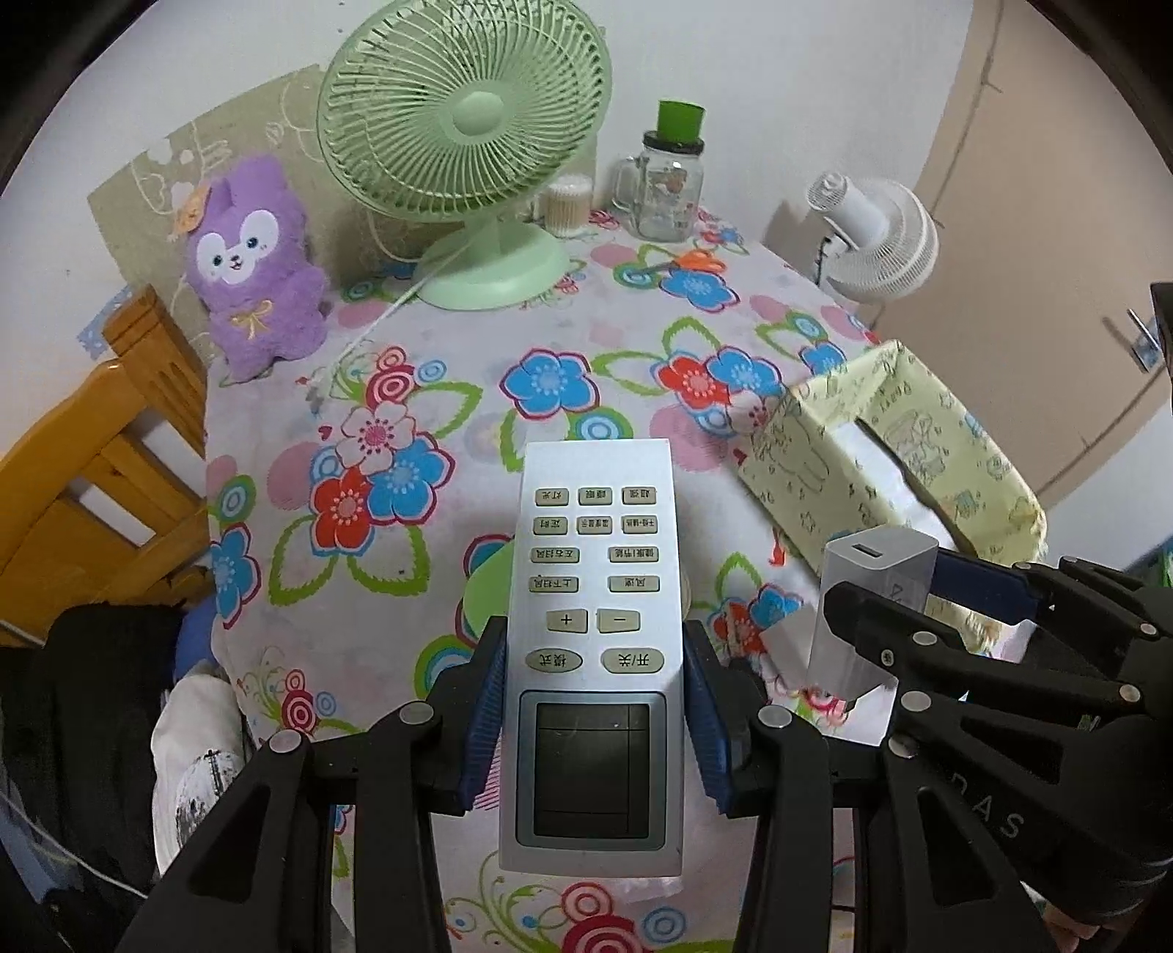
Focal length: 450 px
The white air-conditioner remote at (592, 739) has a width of 4.2 centimetres.
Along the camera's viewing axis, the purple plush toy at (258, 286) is 29.1 centimetres out.
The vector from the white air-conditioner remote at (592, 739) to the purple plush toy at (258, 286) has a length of 44.8 centimetres.
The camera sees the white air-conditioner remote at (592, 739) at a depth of 9.5 centimetres.
